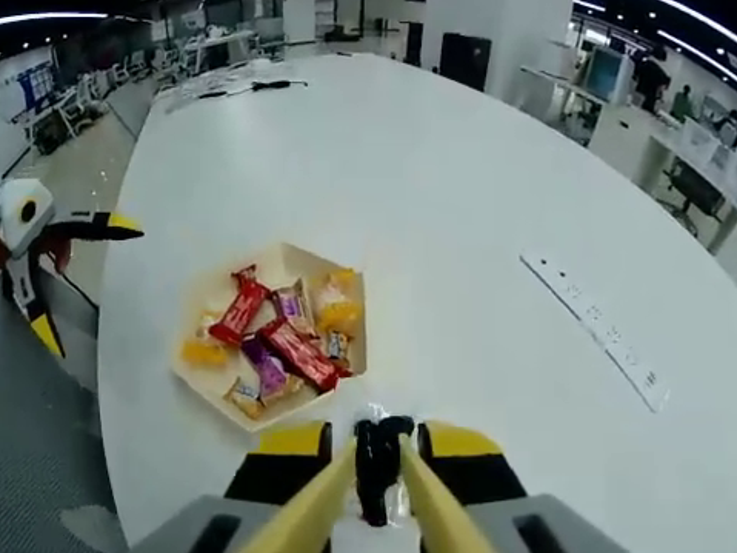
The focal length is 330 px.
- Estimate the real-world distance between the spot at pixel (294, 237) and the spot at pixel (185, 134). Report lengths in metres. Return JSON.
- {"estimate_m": 0.599}
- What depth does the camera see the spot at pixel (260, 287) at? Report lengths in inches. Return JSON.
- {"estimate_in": 13.6}
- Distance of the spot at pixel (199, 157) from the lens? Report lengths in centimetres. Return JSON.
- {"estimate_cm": 61.7}
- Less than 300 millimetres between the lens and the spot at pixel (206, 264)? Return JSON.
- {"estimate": false}
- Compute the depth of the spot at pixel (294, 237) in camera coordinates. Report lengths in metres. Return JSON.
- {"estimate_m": 0.436}
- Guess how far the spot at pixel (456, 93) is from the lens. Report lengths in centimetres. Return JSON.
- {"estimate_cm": 99.4}
